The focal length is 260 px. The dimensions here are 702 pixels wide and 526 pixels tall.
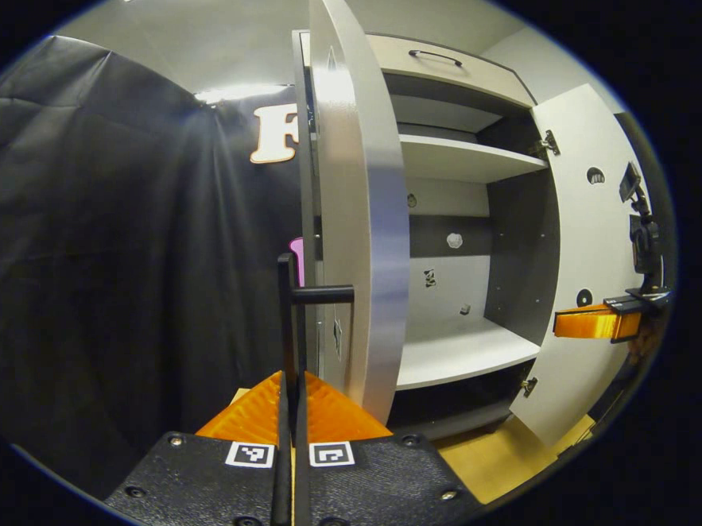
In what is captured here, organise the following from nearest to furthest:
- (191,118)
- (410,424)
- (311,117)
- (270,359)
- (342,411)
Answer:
1. (342,411)
2. (311,117)
3. (410,424)
4. (191,118)
5. (270,359)

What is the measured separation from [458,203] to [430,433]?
64.2 centimetres

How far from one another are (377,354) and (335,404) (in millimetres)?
34

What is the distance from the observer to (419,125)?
602 millimetres

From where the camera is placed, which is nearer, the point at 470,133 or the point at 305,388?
the point at 305,388

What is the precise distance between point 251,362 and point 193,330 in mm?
314

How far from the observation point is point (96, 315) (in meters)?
0.305

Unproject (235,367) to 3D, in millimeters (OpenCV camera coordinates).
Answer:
(-452, 497, 885)

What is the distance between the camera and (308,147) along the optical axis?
0.292 meters

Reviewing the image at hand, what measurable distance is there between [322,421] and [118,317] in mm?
574

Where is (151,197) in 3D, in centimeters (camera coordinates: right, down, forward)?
(-50.7, -20.1, 49.0)

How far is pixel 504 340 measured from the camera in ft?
1.709

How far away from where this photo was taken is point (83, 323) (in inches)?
10.46

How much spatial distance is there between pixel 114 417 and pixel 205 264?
25.62 inches

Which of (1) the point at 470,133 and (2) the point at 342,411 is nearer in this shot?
(2) the point at 342,411

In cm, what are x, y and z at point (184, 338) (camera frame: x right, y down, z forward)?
(-53.6, 29.0, 67.0)

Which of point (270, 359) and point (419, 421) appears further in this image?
point (270, 359)

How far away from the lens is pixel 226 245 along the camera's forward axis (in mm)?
831

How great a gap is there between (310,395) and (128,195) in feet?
2.031

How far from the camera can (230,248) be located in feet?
2.761

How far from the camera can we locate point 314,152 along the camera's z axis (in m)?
0.297

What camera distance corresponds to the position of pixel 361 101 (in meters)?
0.096

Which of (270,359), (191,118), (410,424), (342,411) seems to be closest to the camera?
(342,411)
